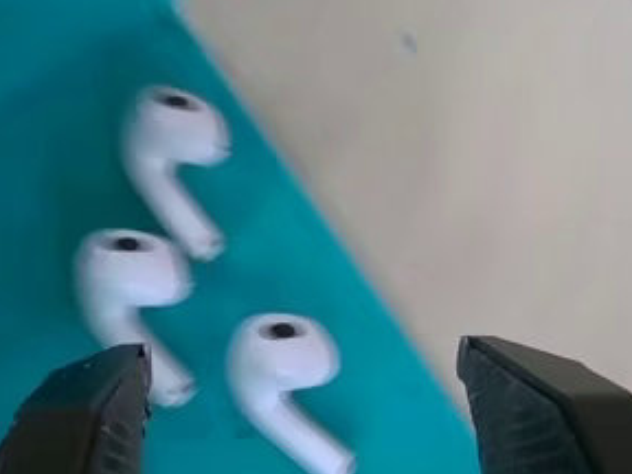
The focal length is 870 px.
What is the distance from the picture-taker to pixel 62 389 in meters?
0.08

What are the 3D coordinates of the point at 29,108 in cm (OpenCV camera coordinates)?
(-5.8, -2.6, 17.3)

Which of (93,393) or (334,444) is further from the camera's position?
(334,444)

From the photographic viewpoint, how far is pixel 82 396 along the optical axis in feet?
0.26

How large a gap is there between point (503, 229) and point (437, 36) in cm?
4.9

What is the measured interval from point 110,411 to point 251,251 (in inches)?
3.81

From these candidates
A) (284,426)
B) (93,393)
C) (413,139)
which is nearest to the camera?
(93,393)

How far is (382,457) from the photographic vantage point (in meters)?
0.17

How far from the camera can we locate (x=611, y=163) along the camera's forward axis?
0.21 metres

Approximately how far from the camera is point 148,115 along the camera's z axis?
0.17 metres

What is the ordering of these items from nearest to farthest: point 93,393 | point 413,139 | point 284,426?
point 93,393, point 284,426, point 413,139

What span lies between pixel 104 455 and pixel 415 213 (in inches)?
5.00

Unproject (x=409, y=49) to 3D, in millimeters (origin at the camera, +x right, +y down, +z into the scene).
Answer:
(21, -43, 206)

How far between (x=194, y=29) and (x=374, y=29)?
0.137 feet

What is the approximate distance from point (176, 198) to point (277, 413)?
45mm

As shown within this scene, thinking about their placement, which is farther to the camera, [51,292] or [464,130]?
[464,130]

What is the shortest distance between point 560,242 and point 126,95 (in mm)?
101

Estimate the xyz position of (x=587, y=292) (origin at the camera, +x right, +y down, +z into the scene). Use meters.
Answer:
(0.060, 0.013, 0.196)

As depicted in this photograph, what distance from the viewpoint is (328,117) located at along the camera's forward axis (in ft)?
0.64

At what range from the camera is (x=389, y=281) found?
0.609ft

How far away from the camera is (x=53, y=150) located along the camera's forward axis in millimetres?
172

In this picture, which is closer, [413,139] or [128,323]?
[128,323]

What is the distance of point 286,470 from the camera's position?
0.537 ft
